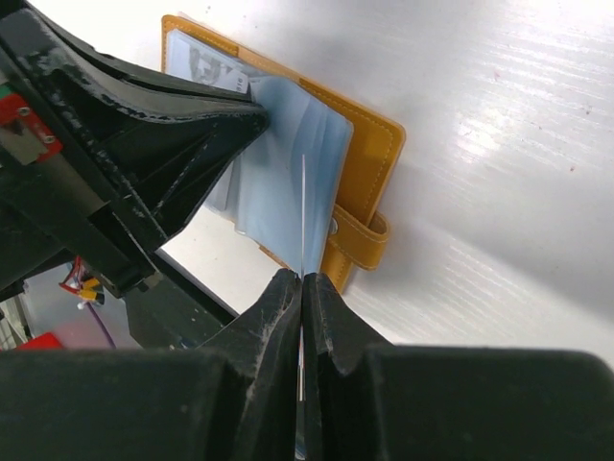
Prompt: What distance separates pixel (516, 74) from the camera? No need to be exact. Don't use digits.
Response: one hundred thirty-nine millimetres

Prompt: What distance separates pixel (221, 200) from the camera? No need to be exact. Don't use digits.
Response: two hundred fifty-five millimetres

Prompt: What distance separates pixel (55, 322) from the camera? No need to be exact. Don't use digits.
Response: six hundred ninety-seven millimetres

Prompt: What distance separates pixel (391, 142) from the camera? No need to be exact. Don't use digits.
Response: one hundred seventy-seven millimetres

